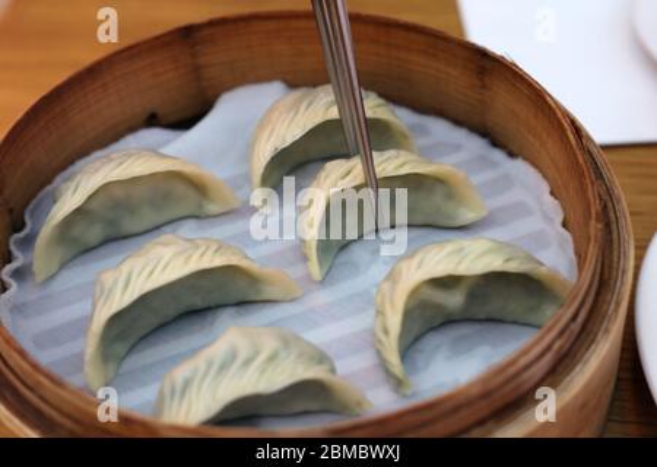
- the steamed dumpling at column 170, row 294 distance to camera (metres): 0.525
